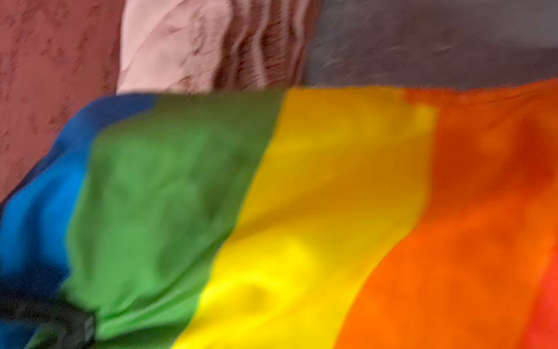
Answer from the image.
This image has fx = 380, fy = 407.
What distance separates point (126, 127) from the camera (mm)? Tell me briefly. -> 161 mm from the camera.
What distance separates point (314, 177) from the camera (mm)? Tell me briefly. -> 168 mm from the camera.
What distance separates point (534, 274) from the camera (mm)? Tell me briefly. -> 176 mm from the camera.
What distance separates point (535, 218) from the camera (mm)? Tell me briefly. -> 179 mm from the camera.
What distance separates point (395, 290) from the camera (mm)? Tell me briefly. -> 169 mm from the camera.
